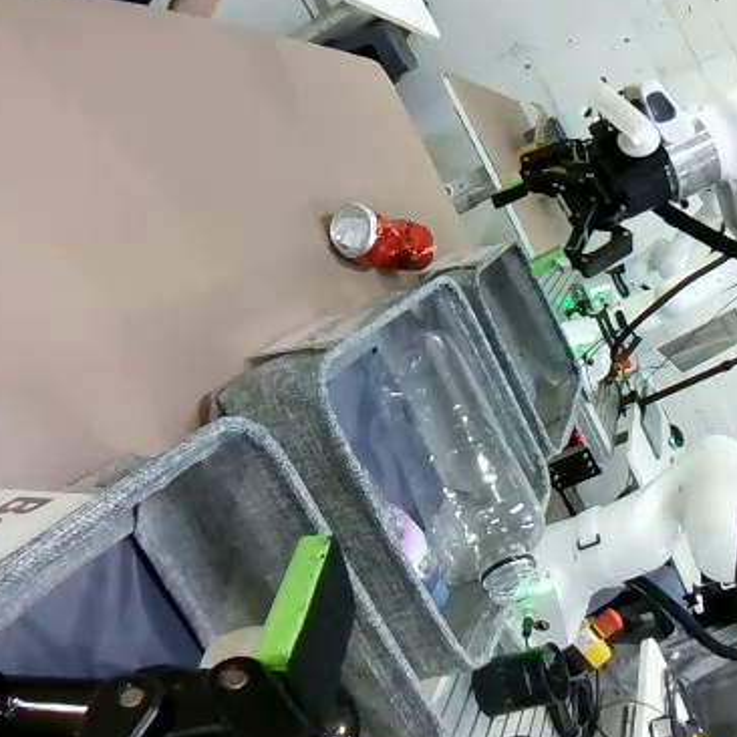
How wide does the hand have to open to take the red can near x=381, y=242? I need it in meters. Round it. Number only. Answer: 0.05
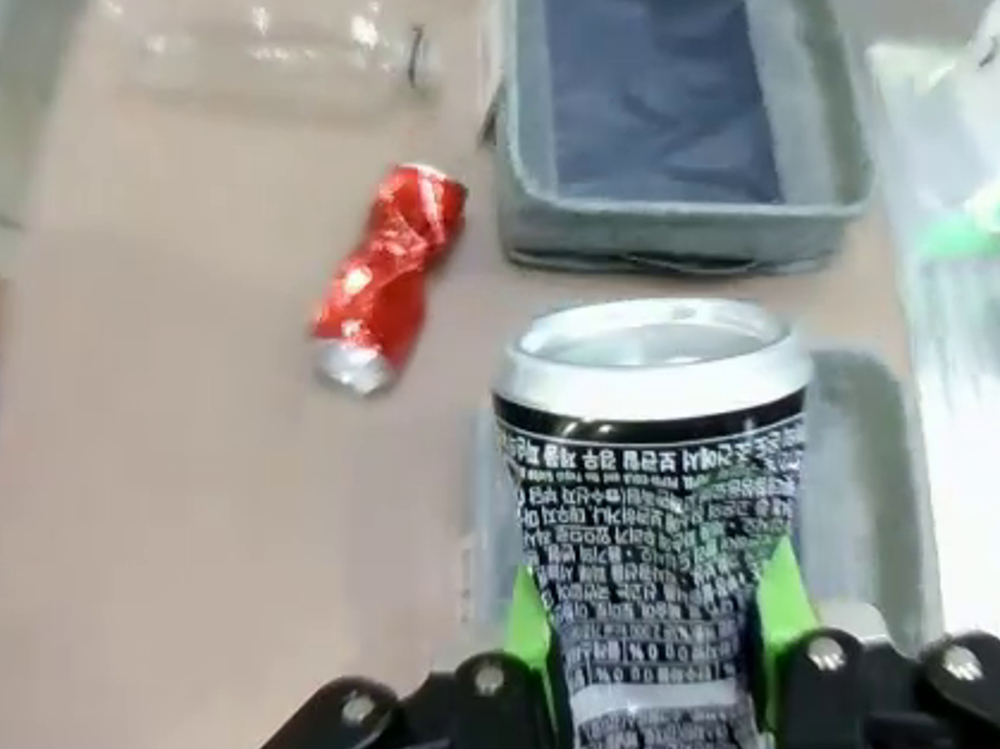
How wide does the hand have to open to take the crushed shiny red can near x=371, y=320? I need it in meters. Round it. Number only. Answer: 0.05
